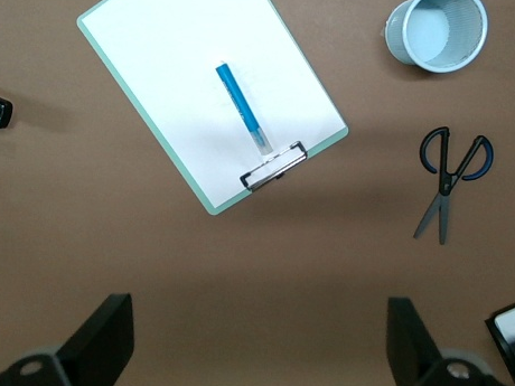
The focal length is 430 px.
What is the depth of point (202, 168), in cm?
58.3
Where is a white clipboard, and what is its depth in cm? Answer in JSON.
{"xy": [196, 11], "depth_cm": 54.2}
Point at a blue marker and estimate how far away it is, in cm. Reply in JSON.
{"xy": [224, 71], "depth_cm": 53.9}
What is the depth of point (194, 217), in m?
0.598
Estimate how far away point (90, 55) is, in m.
0.556
